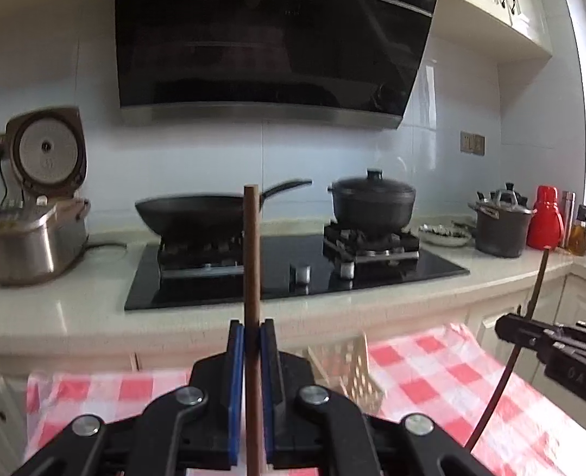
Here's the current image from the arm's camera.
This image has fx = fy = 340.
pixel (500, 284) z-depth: 72.5 centimeters
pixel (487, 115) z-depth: 134.4 centimeters
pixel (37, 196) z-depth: 78.6 centimeters
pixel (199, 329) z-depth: 49.8 centimeters
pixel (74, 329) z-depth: 45.0 centimeters
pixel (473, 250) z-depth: 97.6 centimeters
